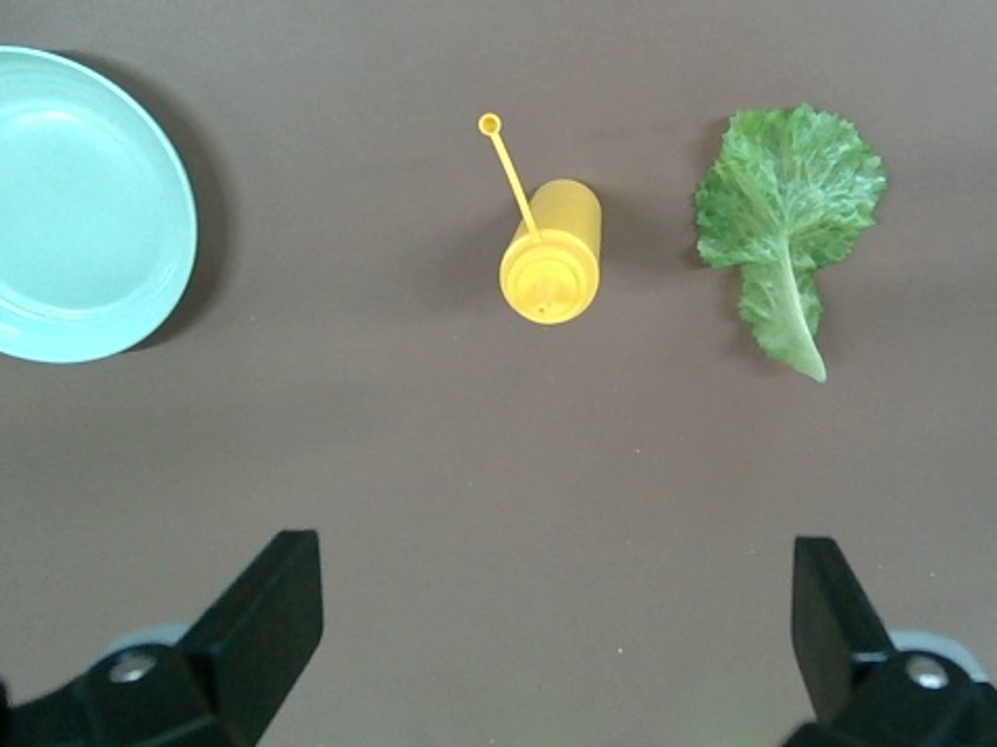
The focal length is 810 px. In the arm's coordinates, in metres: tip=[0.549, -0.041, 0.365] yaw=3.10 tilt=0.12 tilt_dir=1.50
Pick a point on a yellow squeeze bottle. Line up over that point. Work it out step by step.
Yellow squeeze bottle: at (550, 263)
Spot straight below the gripper: (590, 277)
Gap right in the image ≈ -0.017 m
Gap up in the image ≈ 0.008 m
Image right, in the arm's axes = (cos(yaw), sin(yaw)) = (cos(3.10), sin(3.10)) = (-0.999, 0.042)
Image up, in the arm's axes = (-sin(yaw), cos(yaw)) = (-0.042, -0.999)
Move = gap right · image right + gap up · image up = -0.017 · (-0.999, 0.042) + 0.008 · (-0.042, -0.999) = (0.017, -0.009) m
New position = tip + move = (0.549, -0.041) + (0.017, -0.009) = (0.566, -0.050) m
Distance to move = √(0.017² + (-0.009)²) = 0.019 m
Already lined up (within 0.02 m)? 0.019 < 0.02, so yes
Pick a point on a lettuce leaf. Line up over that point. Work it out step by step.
Lettuce leaf: at (789, 194)
Spot straight below the gripper: (590, 277)
Gap right in the image ≈ 0.121 m
Gap up in the image ≈ 0.017 m
Image right, in the arm's axes = (cos(yaw), sin(yaw)) = (cos(3.10), sin(3.10)) = (-0.999, 0.042)
Image up, in the arm's axes = (-sin(yaw), cos(yaw)) = (-0.042, -0.999)
Move = gap right · image right + gap up · image up = 0.121 · (-0.999, 0.042) + 0.017 · (-0.042, -0.999) = (-0.122, -0.012) m
New position = tip + move = (0.549, -0.041) + (-0.122, -0.012) = (0.427, -0.053) m
Distance to move = √((-0.122)² + (-0.012)²) = 0.123 m
Already lined up (within 0.02 m)? 0.123 ≥ 0.02, so no
